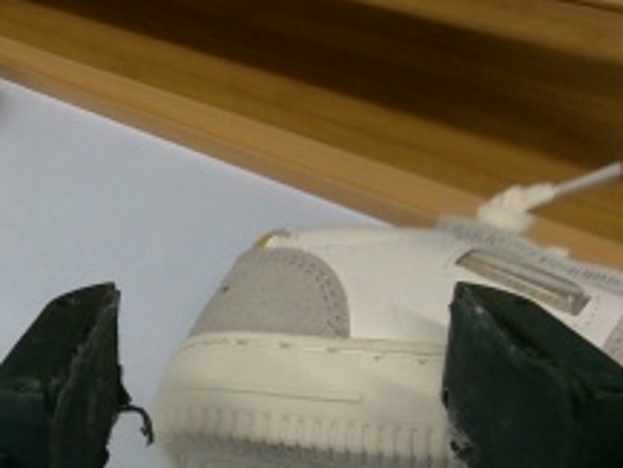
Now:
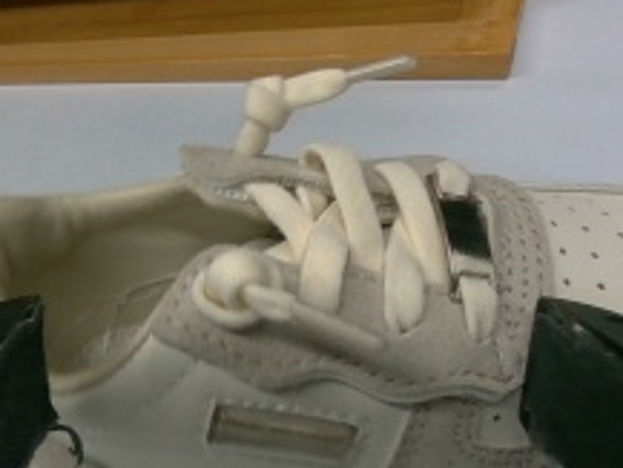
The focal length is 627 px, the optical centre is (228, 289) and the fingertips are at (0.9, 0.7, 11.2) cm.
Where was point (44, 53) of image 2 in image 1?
[172, 107]
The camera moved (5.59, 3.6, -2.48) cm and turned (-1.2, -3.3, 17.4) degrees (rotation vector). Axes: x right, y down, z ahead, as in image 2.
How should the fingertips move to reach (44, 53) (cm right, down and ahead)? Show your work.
Same point in image 1: (172, 107)
Lens distortion: small
Corrected for the turn = (172, 107) rotated by (1.2, 3.3, -17.4) degrees = (154, 114)
Disparity in x = 154 − 44 = 110 px
Pixels from centre = 154 − 228 = -74 px
Depth = (focal length × move right − pixels from centre × move ahead) ÷ disparity = (627 × 5.59 − (-74) × (-2.48)) ÷ 110 = (3504.93 − 183.52) ÷ 110 = 3321.41 ÷ 110 = 30.2 cm
Right of the camera = (x − centre x) × depth ÷ focal length = (44 − 228) × 30.2 ÷ 627 = -8.9 cm
Down from the camera = (y − centre y) × depth ÷ focal length = (53 − 289) × 30.2 ÷ 627 = -11.4 cm
Offset = (right, down, depth) − fingertips = (-8.9, -11.4, 30.2) − (0.9, 0.7, 11.2) = (-9.8, -12.1, 19.0) cm
Between the fingers? no
